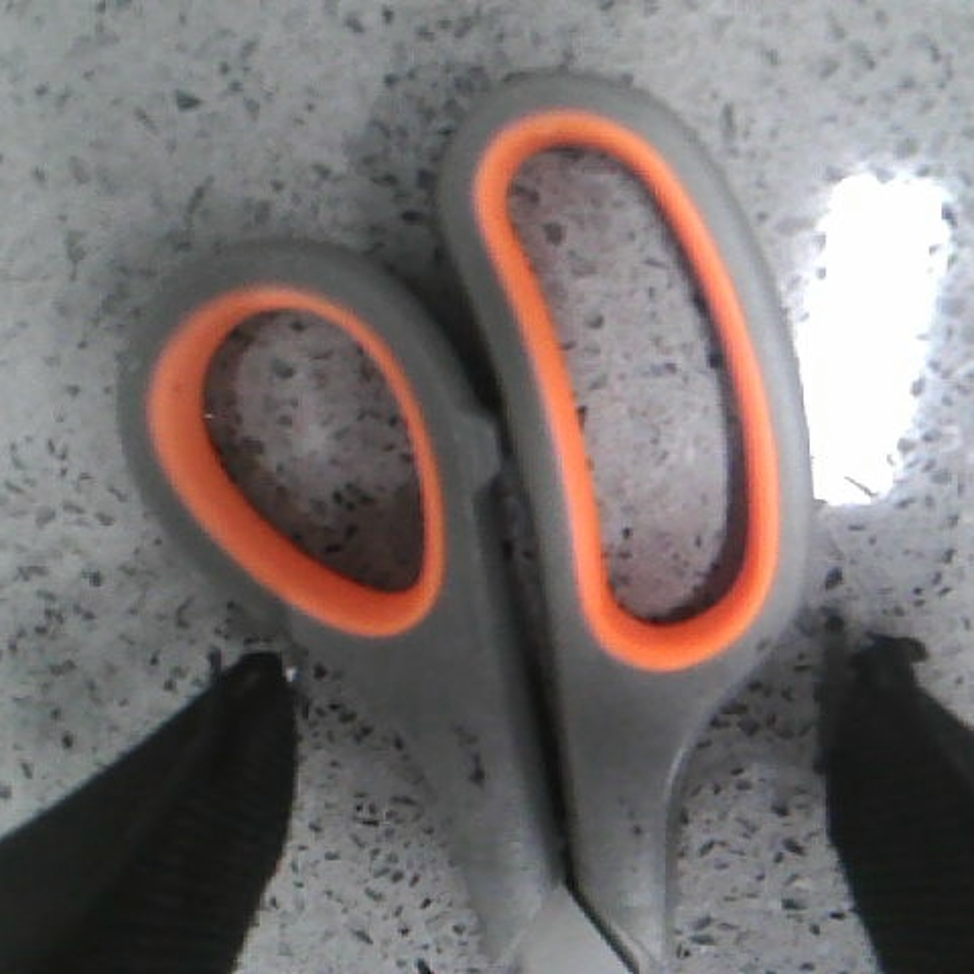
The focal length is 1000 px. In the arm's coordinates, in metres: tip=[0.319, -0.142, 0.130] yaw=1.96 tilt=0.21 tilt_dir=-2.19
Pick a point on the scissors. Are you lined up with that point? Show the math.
Scissors: at (617, 739)
Going straight down, the gripper lands at: (566, 731)
Gap right in the picture: about 0.006 m
Gap up in the picture: about -0.001 m
Picture right, in the arm's axes = (cos(yaw), sin(yaw)) = (cos(1.96), sin(1.96)) = (-0.379, 0.925)
Picture up, in the arm's axes = (-sin(yaw), cos(yaw)) = (-0.925, -0.379)
Move = gap right * picture right + gap up * picture up = 0.006 * (-0.379, 0.925) + (-0.001) * (-0.925, -0.379) = (-0.001, 0.006) m
Target = tip + move = (0.319, -0.142) + (-0.001, 0.006) = (0.318, -0.136) m
Length of the move = sqrt((-0.001)^2 + 0.006^2) = 0.006 m
Lined up (within 0.02 m)? 0.006 < 0.02, so yes
